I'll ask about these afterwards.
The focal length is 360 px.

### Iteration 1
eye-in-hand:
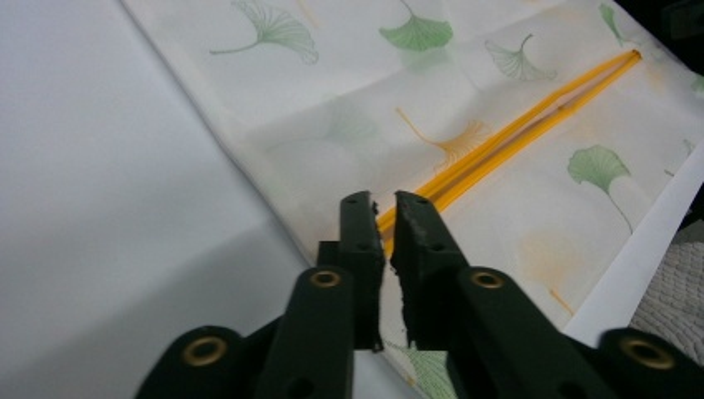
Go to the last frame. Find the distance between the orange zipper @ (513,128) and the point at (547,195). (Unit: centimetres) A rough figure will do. 5 cm.

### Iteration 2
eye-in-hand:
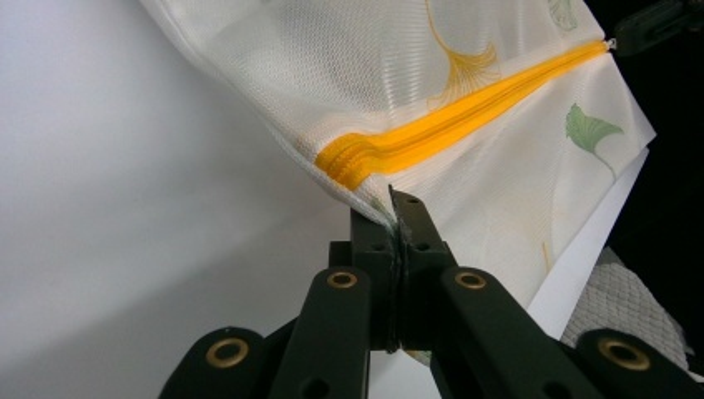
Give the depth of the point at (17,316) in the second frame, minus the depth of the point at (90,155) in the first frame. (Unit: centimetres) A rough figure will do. -5 cm.
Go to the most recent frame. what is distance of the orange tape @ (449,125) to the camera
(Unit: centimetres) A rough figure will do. 19 cm.
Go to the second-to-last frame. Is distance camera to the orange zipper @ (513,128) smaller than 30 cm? Yes.
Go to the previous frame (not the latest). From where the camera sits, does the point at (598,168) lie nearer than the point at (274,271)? No.
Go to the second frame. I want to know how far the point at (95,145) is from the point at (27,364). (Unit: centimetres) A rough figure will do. 7 cm.
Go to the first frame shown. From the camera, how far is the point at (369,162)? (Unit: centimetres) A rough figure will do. 17 cm.
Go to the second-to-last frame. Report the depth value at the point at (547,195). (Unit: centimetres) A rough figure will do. 20 cm.
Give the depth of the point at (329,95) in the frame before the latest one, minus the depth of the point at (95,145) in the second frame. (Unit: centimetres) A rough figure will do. 7 cm.
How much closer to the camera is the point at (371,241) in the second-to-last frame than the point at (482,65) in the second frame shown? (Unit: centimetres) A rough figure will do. 13 cm.
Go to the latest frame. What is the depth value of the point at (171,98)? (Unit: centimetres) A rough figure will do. 14 cm.
